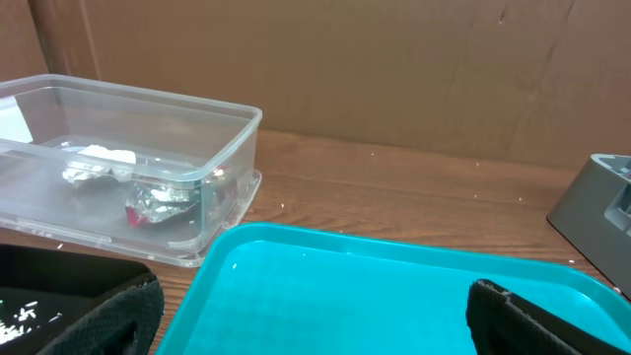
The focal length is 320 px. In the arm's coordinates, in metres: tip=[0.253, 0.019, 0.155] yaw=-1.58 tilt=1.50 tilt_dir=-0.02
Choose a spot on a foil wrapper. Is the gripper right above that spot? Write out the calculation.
Foil wrapper: at (80, 172)
Going straight down, the gripper lands: below the picture
Error right in the picture ≈ -0.193 m
Error up in the picture ≈ 0.171 m
Picture right, in the arm's axes = (cos(yaw), sin(yaw)) = (cos(-1.58), sin(-1.58)) = (-0.009, -1.000)
Picture up, in the arm's axes = (-sin(yaw), cos(yaw)) = (1.000, -0.009)
Move = error right × picture right + error up × picture up = -0.193 × (-0.009, -1.000) + 0.171 × (1.000, -0.009) = (0.173, 0.191) m
Goal = tip + move = (0.253, 0.019) + (0.173, 0.191) = (0.426, 0.210) m
Length of the move = √(0.173² + 0.191²) = 0.258 m
Lined up (within 0.02 m)? 0.258 ≥ 0.02, so no
